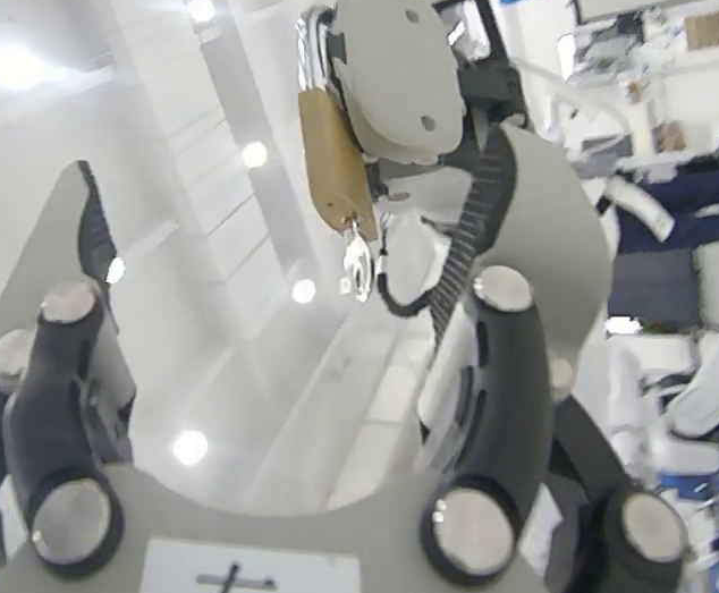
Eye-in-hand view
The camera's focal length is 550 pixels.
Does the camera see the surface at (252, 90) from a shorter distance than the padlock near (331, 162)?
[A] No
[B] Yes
A
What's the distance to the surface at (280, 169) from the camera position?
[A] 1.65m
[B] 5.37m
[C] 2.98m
B
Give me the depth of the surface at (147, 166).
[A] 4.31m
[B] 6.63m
A
